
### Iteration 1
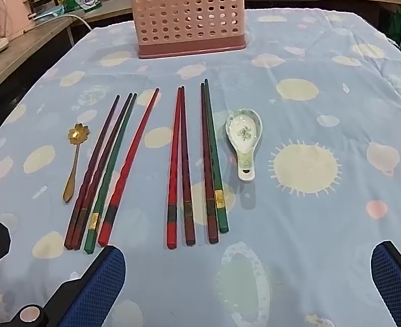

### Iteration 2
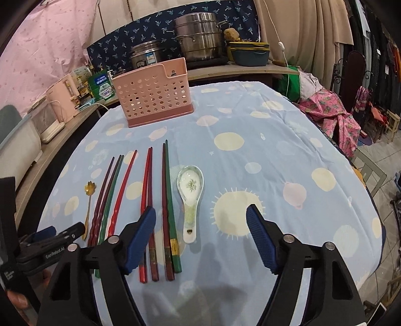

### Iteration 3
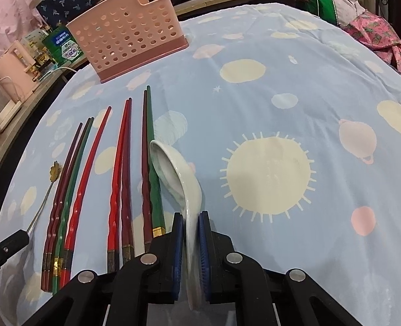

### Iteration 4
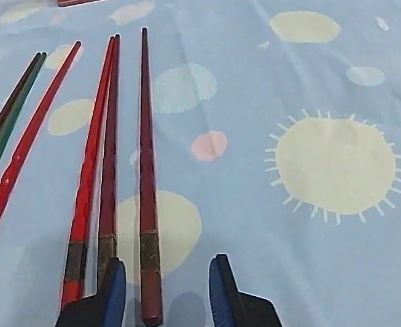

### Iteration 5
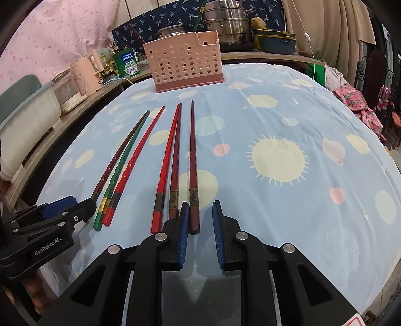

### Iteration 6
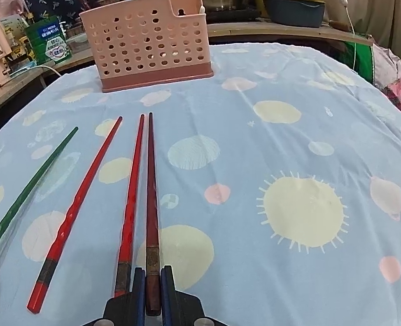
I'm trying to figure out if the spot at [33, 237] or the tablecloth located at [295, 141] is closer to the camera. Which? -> The spot at [33, 237] is nearer.
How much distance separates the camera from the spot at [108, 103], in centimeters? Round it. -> Maybe 34 cm.
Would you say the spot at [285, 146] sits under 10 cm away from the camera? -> no
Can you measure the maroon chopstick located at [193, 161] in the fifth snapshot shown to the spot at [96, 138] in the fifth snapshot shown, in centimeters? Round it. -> Estimated: 24 cm.
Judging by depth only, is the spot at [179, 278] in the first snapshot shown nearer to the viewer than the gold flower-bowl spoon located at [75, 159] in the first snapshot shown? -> yes
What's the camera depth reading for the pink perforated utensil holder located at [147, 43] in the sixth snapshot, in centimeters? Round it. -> Roughly 35 cm from the viewpoint.
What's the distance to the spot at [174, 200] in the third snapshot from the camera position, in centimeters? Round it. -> 14 cm.
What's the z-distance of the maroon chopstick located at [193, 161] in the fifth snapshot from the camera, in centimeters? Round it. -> Estimated at 16 cm.
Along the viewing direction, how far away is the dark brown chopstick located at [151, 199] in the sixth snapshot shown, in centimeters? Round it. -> It's roughly 18 cm from the lens.
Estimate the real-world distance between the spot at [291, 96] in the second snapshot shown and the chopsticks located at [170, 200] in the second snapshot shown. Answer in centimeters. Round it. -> Just about 94 cm.
